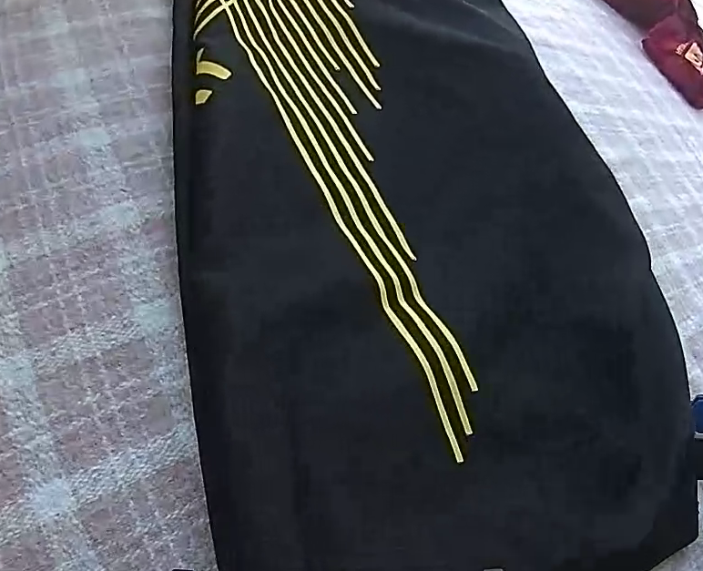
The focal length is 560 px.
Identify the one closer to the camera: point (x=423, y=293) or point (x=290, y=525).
point (x=290, y=525)

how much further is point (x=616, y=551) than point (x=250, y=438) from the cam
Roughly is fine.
3 centimetres

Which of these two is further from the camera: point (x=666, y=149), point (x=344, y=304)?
point (x=666, y=149)

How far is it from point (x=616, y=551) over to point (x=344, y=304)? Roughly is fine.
14 centimetres

